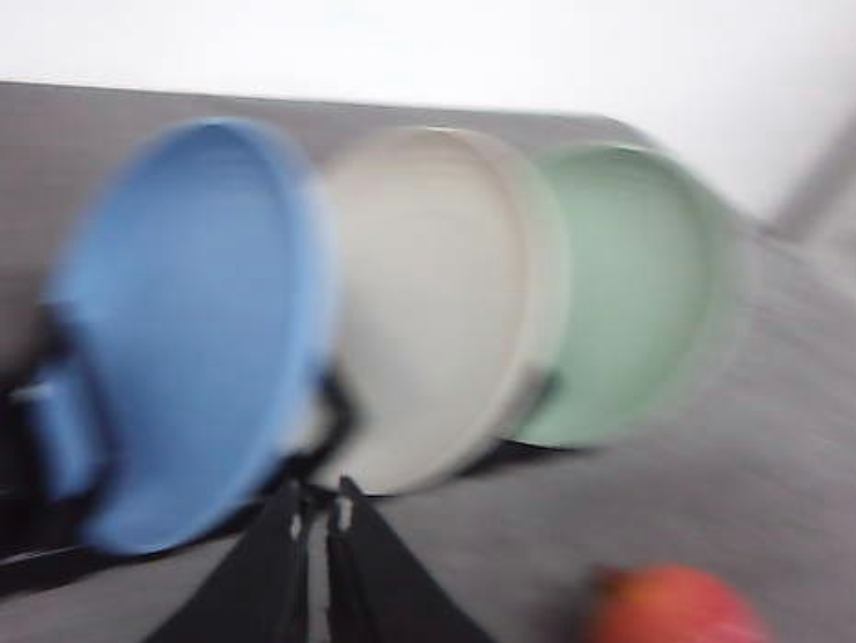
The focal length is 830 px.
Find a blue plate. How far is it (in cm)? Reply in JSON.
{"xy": [190, 288], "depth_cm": 43.1}
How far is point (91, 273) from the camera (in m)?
0.45
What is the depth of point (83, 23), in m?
0.72
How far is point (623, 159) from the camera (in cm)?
55.2
